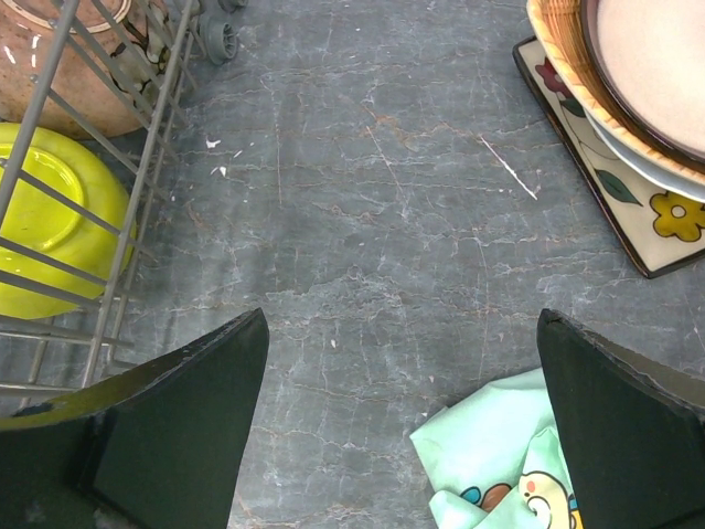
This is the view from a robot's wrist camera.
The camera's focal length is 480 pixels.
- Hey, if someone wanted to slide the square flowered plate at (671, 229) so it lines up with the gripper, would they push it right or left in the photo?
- Left
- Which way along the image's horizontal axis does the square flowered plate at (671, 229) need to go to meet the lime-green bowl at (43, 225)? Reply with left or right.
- Left
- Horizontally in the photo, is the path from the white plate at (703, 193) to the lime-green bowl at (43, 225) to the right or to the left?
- Left
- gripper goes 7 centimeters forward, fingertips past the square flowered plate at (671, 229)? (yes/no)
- No
